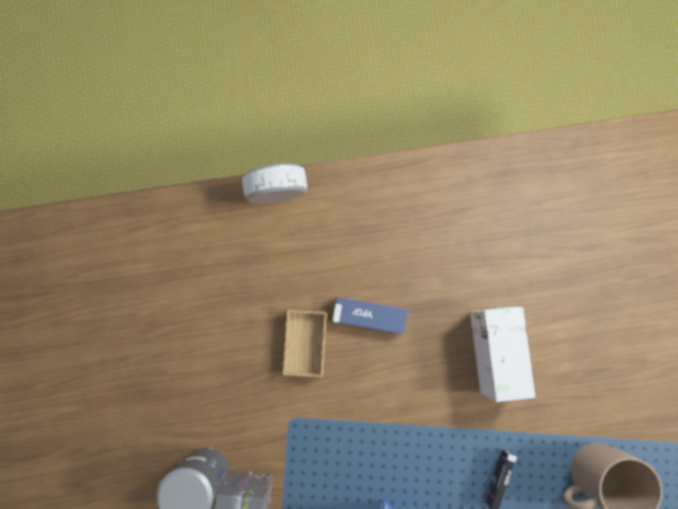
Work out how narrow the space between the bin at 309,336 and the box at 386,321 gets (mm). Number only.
10
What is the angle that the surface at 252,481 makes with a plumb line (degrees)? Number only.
0
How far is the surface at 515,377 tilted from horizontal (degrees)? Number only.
0
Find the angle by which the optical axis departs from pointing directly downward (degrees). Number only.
6
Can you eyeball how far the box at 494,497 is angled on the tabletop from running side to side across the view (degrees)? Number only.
70
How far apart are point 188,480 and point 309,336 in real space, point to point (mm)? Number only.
244
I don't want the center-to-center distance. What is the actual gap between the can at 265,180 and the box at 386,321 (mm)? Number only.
149
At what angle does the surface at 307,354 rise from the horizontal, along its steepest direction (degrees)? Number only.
0
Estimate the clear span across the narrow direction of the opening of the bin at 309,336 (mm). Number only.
49
